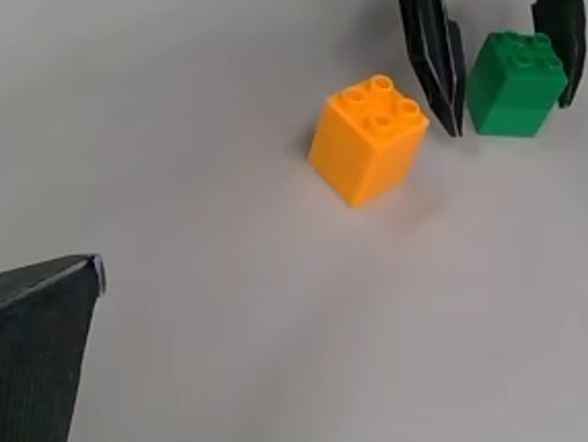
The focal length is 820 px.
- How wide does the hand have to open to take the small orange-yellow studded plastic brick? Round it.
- About 5 centimetres, judging by the image.
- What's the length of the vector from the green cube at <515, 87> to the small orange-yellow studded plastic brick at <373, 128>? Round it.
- Straight line: 9 centimetres.
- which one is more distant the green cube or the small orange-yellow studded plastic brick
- The green cube is farther.
